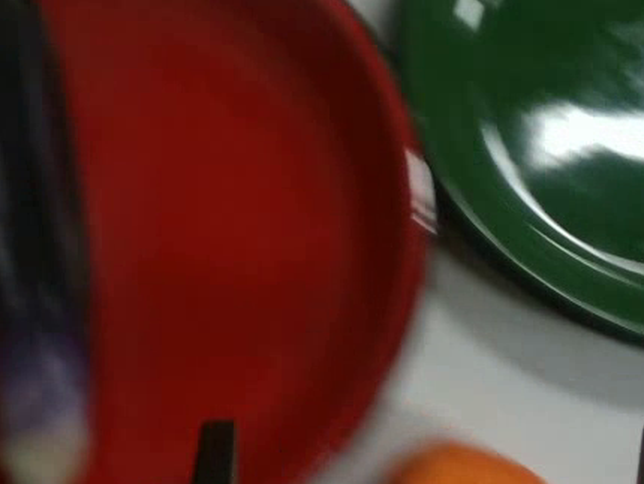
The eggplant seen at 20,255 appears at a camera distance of 31 centimeters.
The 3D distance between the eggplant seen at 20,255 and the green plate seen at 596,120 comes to 22 centimeters.
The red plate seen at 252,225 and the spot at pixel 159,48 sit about 8 centimeters from each other.
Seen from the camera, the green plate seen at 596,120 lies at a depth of 36 centimeters.
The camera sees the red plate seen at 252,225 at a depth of 34 centimeters.
